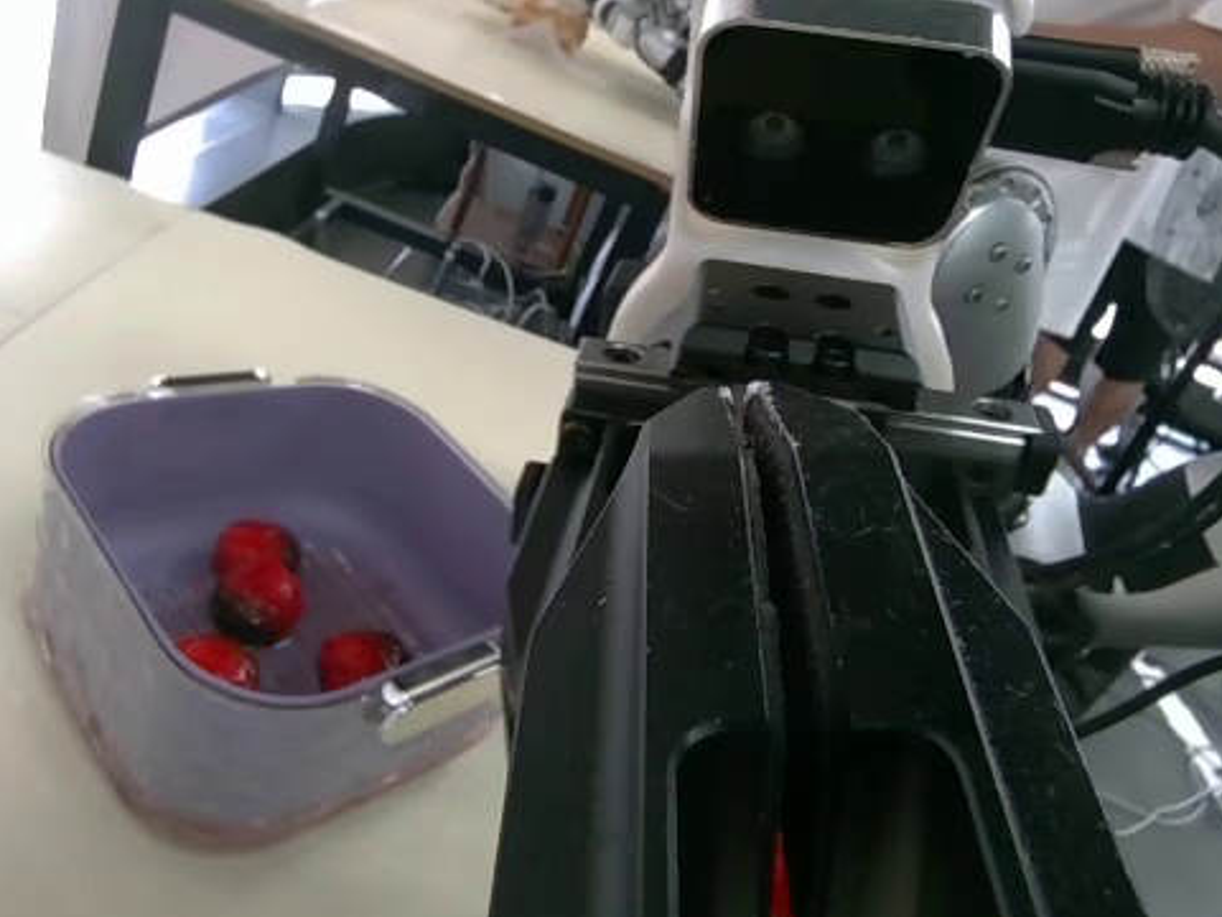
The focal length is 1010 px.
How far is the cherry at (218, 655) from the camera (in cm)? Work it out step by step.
Actual size ≈ 2.6 cm
Edges: (184, 638), (257, 675)
Apparent size = √((257 − 184)² + (675 − 638)²) = 82 px
Depth = focal length × actual size ÷ apparent size = 1010 × 2.6 ÷ 82 = 32.0 cm
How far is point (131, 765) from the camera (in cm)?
28.0
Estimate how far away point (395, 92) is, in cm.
119.8
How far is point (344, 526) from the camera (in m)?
0.419
